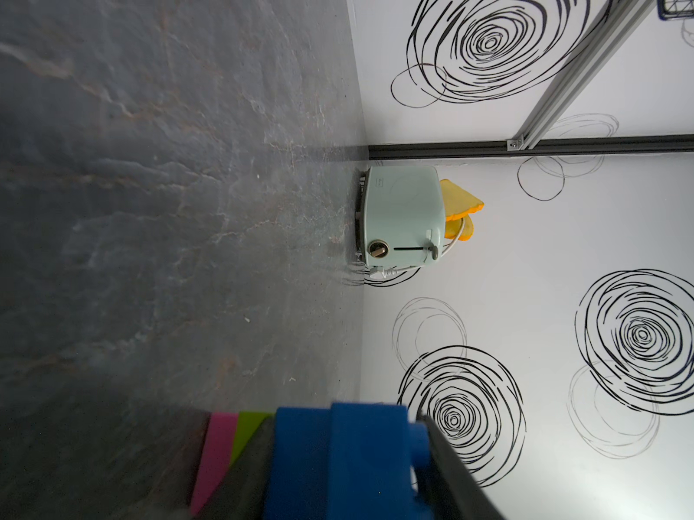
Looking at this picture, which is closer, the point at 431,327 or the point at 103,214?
the point at 103,214

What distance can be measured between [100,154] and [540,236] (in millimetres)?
889

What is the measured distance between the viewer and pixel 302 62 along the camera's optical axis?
0.750 feet

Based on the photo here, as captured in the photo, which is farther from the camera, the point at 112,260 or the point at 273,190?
the point at 273,190

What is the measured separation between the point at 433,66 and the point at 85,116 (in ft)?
2.10

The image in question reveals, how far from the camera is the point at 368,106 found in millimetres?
669

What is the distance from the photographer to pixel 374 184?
1.942 ft

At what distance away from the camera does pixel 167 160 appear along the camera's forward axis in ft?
0.31

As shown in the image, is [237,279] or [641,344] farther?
[641,344]

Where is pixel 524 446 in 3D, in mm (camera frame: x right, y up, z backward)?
(428, -422, -701)

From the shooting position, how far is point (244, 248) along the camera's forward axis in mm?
145

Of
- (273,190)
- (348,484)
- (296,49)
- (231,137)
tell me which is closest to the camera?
(348,484)

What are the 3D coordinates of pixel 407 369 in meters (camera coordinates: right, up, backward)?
(0.159, -0.270, -0.761)

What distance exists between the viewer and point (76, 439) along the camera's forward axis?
0.07 m

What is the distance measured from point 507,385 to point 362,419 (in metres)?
0.81

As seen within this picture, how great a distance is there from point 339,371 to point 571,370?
0.63 m

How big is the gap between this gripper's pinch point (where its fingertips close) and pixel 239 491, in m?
0.04

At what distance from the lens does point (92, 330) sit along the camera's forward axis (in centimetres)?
7.2

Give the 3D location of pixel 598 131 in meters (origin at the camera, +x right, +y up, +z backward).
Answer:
(0.619, 0.295, -0.725)

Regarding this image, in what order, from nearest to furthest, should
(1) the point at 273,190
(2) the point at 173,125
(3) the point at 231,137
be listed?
1. (2) the point at 173,125
2. (3) the point at 231,137
3. (1) the point at 273,190

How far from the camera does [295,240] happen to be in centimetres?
22.0

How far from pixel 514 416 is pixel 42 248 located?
883mm

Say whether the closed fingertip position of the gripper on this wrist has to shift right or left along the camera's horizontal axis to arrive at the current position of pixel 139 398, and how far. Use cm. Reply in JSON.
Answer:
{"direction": "left", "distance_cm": 6.1}

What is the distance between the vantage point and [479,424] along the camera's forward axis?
2.363ft

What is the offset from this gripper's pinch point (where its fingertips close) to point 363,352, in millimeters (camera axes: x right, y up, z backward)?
(44, -183, -683)

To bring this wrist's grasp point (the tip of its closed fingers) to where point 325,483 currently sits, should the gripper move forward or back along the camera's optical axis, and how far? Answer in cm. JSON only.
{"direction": "back", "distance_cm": 2.4}

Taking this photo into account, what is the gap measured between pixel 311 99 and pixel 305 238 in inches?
4.50
